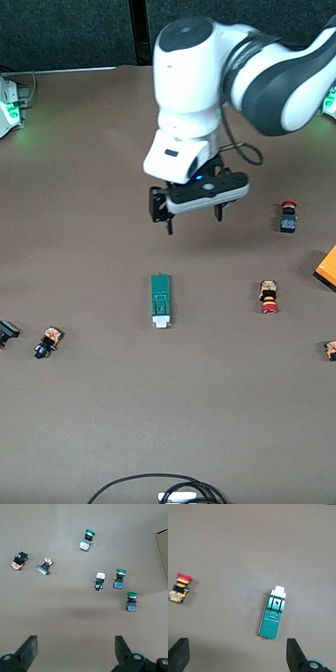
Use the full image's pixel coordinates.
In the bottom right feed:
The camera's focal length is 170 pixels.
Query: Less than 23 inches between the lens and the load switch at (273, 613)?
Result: yep
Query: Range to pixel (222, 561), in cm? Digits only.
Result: 47.8
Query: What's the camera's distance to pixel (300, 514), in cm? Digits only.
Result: 51.5
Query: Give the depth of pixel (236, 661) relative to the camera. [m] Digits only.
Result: 0.439
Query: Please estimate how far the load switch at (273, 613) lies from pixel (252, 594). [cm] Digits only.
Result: 8.2
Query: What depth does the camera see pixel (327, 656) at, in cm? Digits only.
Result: 45.3
